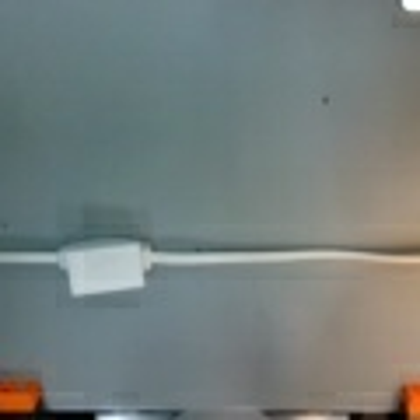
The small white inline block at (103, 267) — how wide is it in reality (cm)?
3.2 centimetres.
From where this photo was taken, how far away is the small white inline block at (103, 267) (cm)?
32.2 centimetres.
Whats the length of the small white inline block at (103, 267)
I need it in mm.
48 millimetres.
